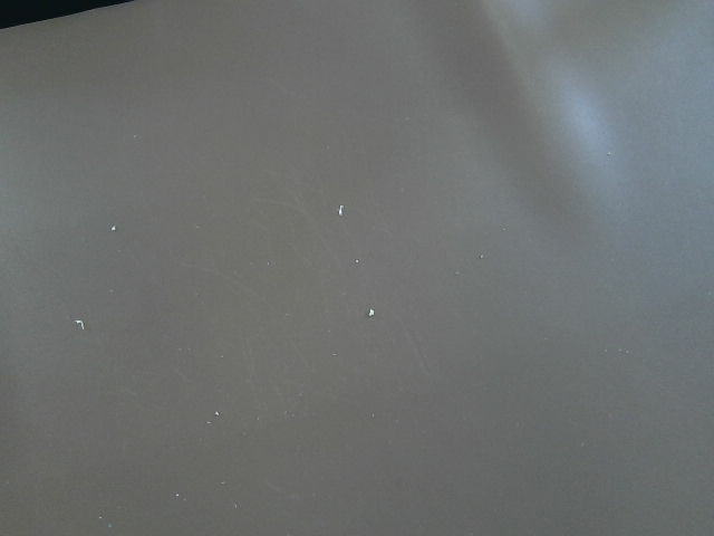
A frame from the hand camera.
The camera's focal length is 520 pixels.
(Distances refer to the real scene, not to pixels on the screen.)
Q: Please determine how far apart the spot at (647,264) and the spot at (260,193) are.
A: ~10.2 in
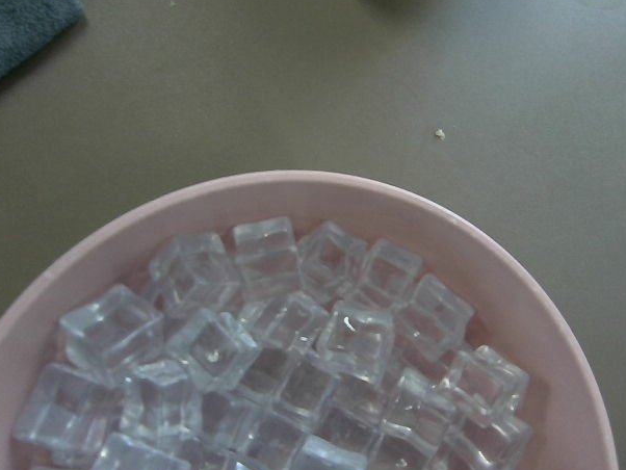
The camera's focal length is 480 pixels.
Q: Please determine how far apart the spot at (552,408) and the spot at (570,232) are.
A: ~5.4 in
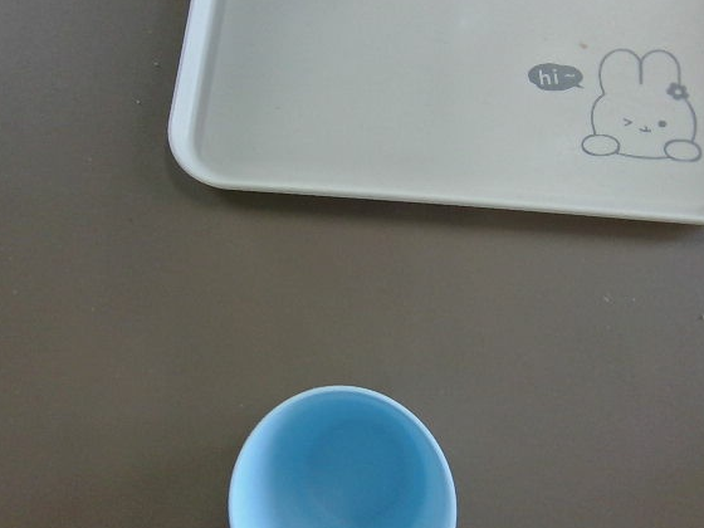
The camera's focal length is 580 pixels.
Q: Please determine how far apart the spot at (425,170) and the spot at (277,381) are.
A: ~5.2 in
